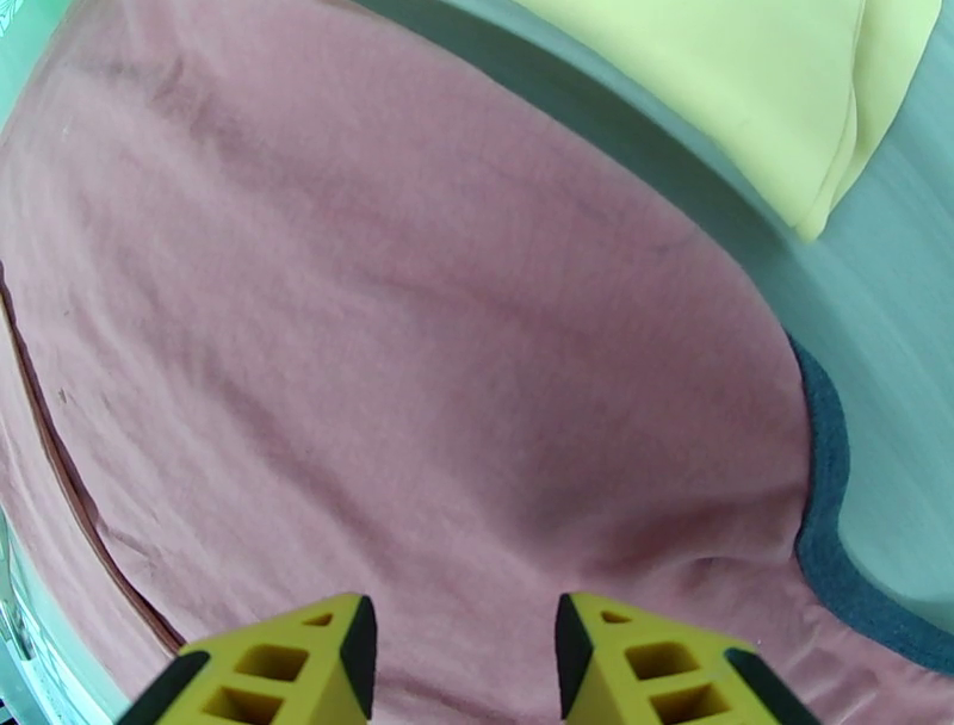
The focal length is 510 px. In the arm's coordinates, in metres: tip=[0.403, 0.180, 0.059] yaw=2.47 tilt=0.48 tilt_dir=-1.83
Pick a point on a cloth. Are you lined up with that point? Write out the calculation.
Cloth: pixel (352, 328)
Spot straight below the gripper: (515, 539)
Error right in the picture ≈ -0.047 m
Error up in the picture ≈ 0.058 m
Picture right, in the arm's axes = (cos(yaw), sin(yaw)) = (cos(2.47), sin(2.47)) = (-0.783, 0.622)
Picture up, in the arm's axes = (-sin(yaw), cos(yaw)) = (-0.622, -0.783)
Move = error right × picture right + error up × picture up = -0.047 × (-0.783, 0.622) + 0.058 × (-0.622, -0.783) = (0.001, -0.075) m
Goal = tip + move = (0.403, 0.180) + (0.001, -0.075) = (0.404, 0.105) m
Distance to move = √(0.001² + (-0.075)²) = 0.075 m
Lined up (within 0.02 m)? 0.075 ≥ 0.02, so no
